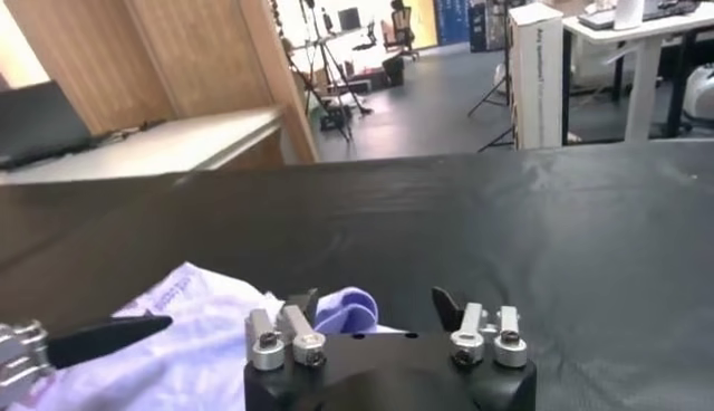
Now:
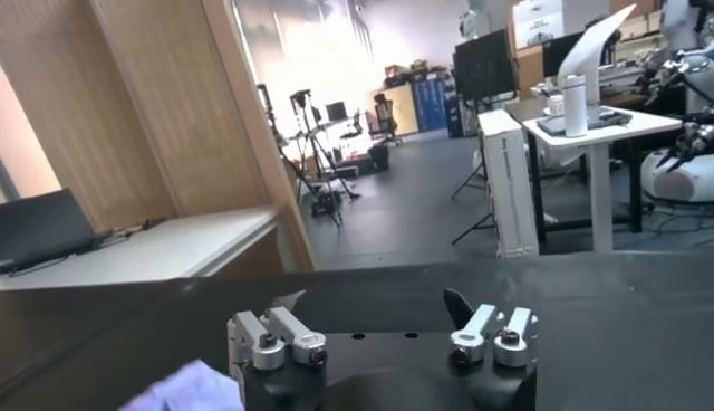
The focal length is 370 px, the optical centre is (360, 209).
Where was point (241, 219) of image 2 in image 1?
[242, 119]
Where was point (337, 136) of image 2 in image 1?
[349, 47]
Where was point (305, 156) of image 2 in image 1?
[314, 68]
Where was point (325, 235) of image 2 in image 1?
[333, 149]
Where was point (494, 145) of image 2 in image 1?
[527, 37]
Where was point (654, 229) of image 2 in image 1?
hidden
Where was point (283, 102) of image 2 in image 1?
[291, 6]
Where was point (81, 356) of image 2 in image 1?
[69, 242]
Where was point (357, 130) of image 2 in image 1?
[371, 41]
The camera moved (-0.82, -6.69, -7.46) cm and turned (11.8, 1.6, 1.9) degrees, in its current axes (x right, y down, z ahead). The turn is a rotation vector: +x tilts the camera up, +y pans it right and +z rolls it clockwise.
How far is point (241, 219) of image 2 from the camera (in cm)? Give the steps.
Match in image 1: (242, 119)
Lens distortion: small
With the camera's turn undone = (242, 119) rotated by (-11.8, -1.6, -1.9) degrees = (232, 200)
Parallax in y = 200 − 219 = -19 px
Pixels from centre = 200 − 209 = -9 px
Depth = (focal length × move down − pixels from centre × move ahead) ÷ parallax = (370 × (-6.69) − (-9) × (-7.46)) ÷ (-19) = (-2475.3 − 67.14) ÷ (-19) = -2542.44 ÷ (-19) = 133.8 cm
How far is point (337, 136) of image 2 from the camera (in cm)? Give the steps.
Match in image 1: (349, 47)
Lens distortion: small
With the camera's turn undone = (349, 47) rotated by (-11.8, -1.6, -1.9) degrees = (336, 132)
Parallax in y = 132 − 136 = -4 px, too small to triangulate
Depth by eye ≈ 584.5 cm
